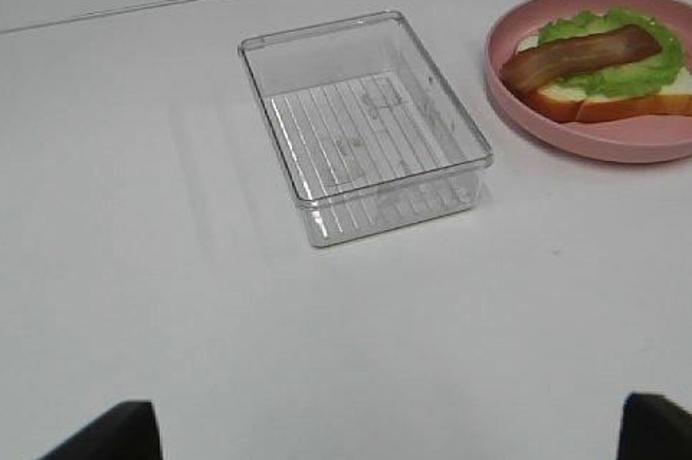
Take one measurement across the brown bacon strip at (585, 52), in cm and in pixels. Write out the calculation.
Actual span ≈ 12.5 cm
Opposite edges: (500, 78), (649, 34)
Span in the image = √((649 − 500)² + (78 − 34)²) = 155 px
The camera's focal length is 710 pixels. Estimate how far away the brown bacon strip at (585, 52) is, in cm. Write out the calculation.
Distance = focal length × actual span / span in the image = 710 × 12.5 / 155 = 57.3 cm
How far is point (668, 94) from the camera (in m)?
0.542
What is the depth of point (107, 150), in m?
0.536
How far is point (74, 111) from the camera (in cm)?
56.6
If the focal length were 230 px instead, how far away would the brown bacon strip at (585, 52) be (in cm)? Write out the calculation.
Distance = focal length × actual span / span in the image = 230 × 12.5 / 155 = 18.5 cm
